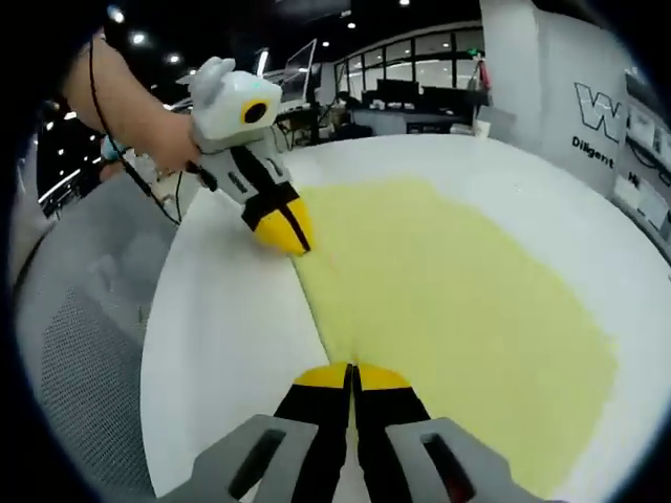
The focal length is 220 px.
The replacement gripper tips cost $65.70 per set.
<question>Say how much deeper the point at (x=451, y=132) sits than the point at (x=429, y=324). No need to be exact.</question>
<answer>1685 millimetres.</answer>
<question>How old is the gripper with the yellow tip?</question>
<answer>I can't tell its age from the photo.</answer>
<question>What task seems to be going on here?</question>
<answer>Spreading or folding a cloth</answer>
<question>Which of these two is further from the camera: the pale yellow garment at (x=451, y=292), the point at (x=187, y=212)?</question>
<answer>The point at (x=187, y=212).</answer>
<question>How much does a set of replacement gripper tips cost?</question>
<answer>$65.70</answer>
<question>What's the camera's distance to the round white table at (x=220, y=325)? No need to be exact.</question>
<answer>150 millimetres.</answer>
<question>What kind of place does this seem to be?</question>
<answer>An indoor office or lab</answer>
